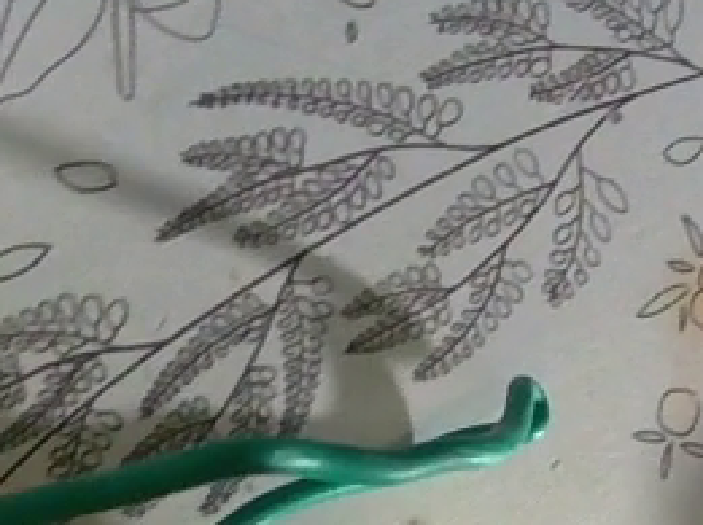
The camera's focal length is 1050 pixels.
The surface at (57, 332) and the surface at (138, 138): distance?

0.8in

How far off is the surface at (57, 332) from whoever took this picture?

3.7in

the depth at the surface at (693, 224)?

4.9in

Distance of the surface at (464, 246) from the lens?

4.4in

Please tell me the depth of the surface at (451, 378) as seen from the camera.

4.3in

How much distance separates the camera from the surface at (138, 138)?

3.9in

